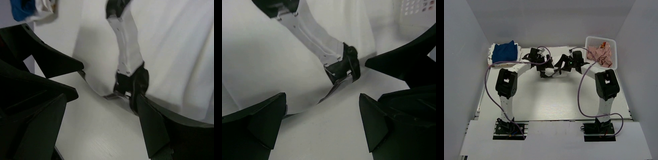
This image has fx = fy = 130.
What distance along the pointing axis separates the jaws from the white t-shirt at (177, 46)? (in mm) 61 millimetres.
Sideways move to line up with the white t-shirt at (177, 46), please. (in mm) Right by 97 millimetres.
